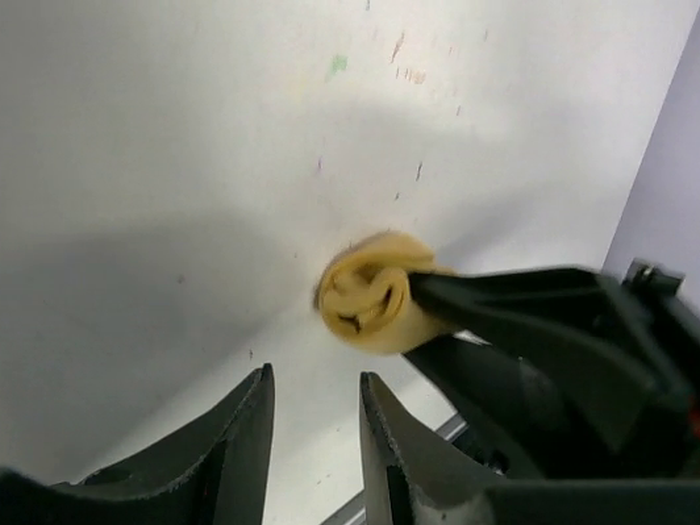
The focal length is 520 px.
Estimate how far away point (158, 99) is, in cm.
11.5
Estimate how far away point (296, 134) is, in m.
0.152
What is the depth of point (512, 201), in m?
0.306
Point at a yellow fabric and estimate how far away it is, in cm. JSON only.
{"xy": [366, 305], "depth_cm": 17.8}
